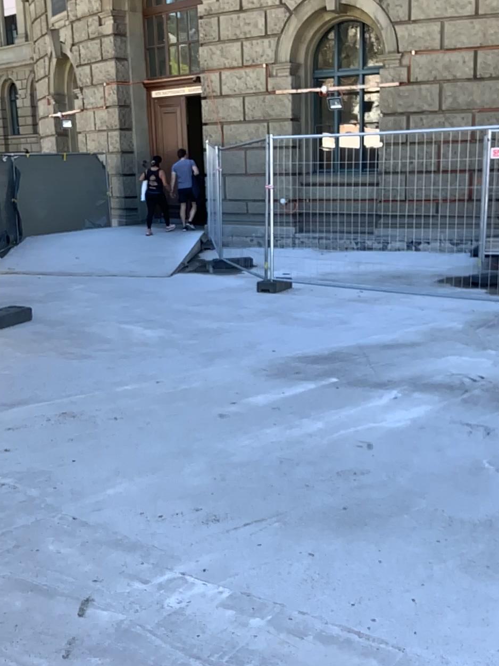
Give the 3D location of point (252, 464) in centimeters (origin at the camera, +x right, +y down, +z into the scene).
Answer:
(2, 66, 429)

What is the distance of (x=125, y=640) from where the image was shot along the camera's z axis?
2.60 meters

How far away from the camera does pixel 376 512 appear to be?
3627 mm

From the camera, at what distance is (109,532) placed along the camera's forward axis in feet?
11.3

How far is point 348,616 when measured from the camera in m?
2.72

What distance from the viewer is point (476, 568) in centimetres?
305

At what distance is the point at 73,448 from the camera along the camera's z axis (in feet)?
14.9

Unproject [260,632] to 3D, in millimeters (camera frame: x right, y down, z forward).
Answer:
(35, 934, 2632)

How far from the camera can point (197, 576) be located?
9.97 feet

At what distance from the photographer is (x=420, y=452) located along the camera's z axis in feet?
14.5

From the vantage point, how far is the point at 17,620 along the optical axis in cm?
273
